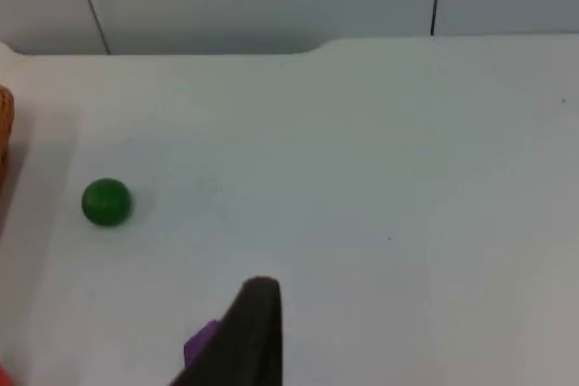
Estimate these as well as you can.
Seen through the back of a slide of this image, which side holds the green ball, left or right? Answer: right
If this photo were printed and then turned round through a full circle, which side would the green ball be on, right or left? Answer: left
